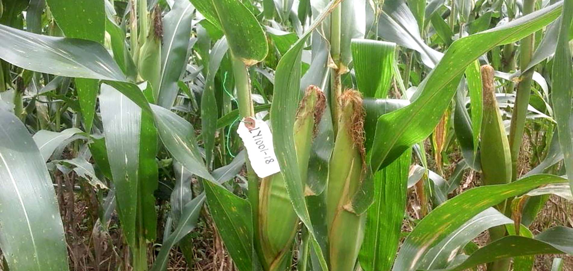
To grasp the white plastic tag at pixel [259, 146], the gripper must open about 3.7 cm.
By my estimate, the corn ear husk at pixel [494, 147] is 115.5 cm from the camera.
In the real world, the longest dimension of the white plastic tag at pixel [259, 146] is about 8.4 cm.
Of the broad green leaf at pixel [123, 153] and the green twine at pixel [234, 121], the one with the larger depth is the green twine.
